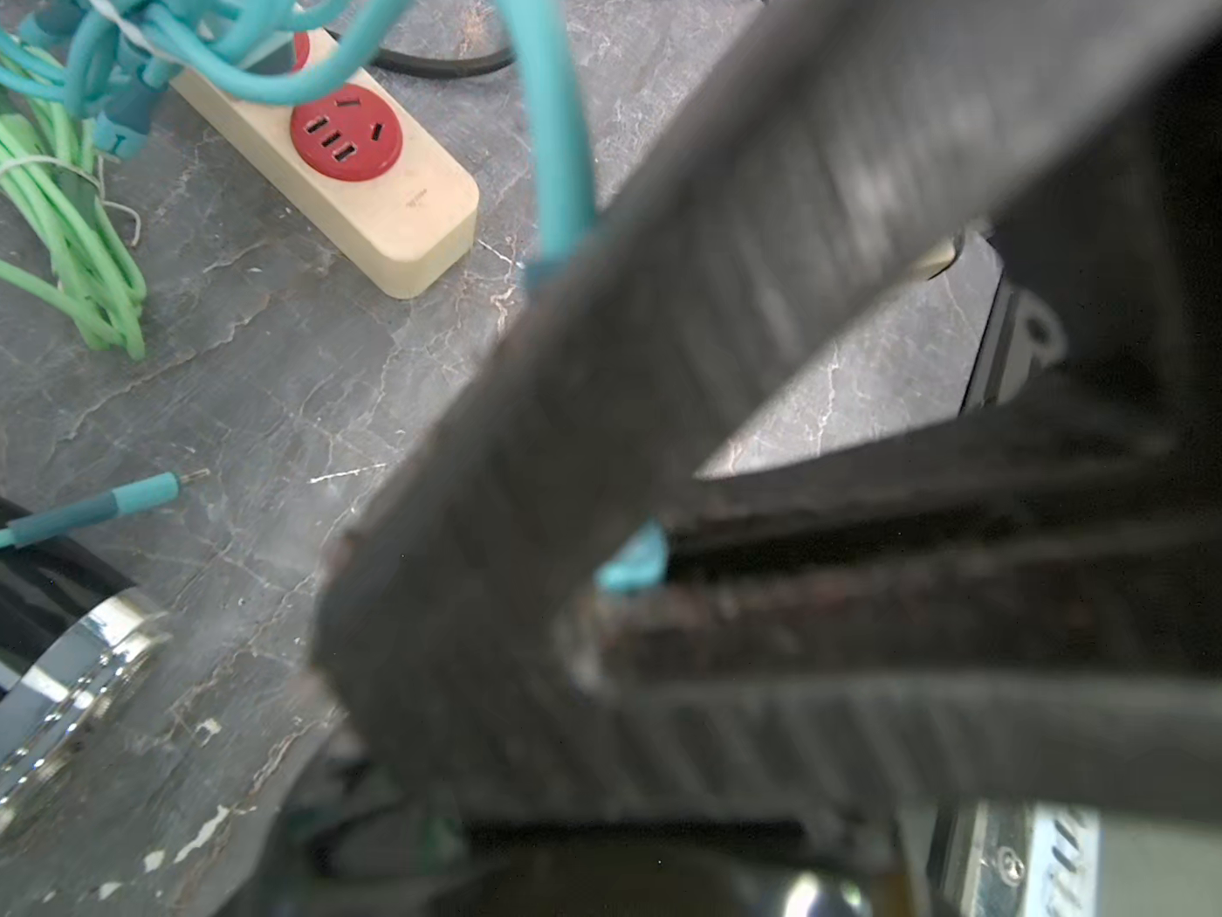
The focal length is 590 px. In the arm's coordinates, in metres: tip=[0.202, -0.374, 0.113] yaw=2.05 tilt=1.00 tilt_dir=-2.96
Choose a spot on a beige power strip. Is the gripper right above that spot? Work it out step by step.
Beige power strip: pixel (346, 141)
Going straight down, the gripper lands at: (445, 723)
Gap right in the picture ≈ -0.061 m
Gap up in the picture ≈ 0.171 m
Picture right, in the arm's axes = (cos(yaw), sin(yaw)) = (cos(2.05), sin(2.05)) = (-0.461, 0.887)
Picture up, in the arm's axes = (-sin(yaw), cos(yaw)) = (-0.887, -0.461)
Move = gap right × picture right + gap up × picture up = -0.061 × (-0.461, 0.887) + 0.171 × (-0.887, -0.461) = (-0.124, -0.133) m
Goal = tip + move = (0.202, -0.374) + (-0.124, -0.133) = (0.078, -0.507) m
Distance to move = √((-0.124)² + (-0.133)²) = 0.182 m
Lined up (within 0.02 m)? 0.182 ≥ 0.02, so no
